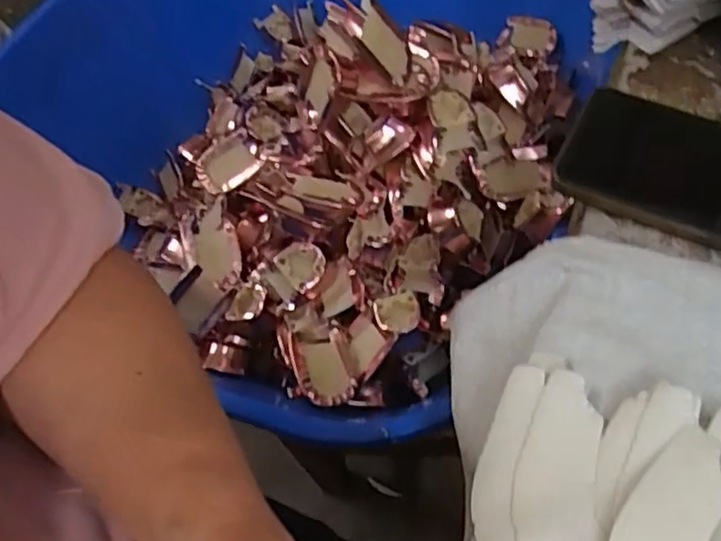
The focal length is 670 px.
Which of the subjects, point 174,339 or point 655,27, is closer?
point 174,339

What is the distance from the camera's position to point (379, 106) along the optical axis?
1.457 feet

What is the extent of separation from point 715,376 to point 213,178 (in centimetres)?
43.7

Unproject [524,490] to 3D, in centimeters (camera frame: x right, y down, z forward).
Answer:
(6.5, 8.6, 25.8)

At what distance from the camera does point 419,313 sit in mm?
465

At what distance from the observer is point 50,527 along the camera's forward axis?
0.975 feet

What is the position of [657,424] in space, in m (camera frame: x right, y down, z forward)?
(0.118, 0.062, 0.255)

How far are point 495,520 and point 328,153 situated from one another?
0.303 meters

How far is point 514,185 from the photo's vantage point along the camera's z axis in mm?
476

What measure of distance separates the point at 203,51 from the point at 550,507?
680mm

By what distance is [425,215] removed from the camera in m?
0.473

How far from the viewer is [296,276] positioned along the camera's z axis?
477 millimetres

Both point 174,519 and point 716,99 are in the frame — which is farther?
point 716,99

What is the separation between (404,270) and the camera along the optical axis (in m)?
0.473

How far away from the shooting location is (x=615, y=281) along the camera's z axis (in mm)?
301

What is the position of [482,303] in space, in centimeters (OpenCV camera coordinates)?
(6.3, 1.7, 33.5)

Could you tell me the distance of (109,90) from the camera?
776mm

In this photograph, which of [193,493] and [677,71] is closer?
[193,493]

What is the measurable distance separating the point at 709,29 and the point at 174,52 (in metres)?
0.582

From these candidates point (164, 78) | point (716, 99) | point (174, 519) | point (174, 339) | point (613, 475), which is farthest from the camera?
point (164, 78)

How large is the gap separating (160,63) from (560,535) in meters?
0.700

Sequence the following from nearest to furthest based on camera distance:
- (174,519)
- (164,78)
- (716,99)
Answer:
(174,519), (716,99), (164,78)

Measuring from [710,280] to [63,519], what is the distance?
0.302m
